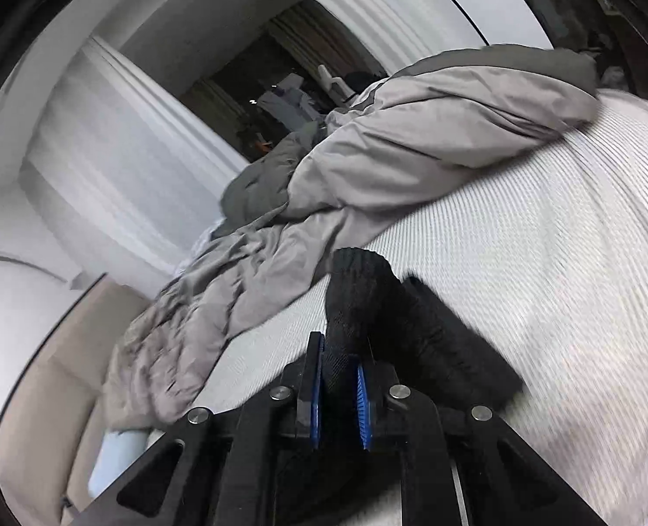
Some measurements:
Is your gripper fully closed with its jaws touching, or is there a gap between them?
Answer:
There is a gap between them
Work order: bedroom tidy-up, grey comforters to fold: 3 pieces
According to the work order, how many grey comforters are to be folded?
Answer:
3 pieces
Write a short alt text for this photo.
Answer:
Robot gripper at black fabric on a bed
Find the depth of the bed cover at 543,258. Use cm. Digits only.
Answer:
21.2
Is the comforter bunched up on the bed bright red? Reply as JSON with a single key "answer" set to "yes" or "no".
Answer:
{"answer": "no"}
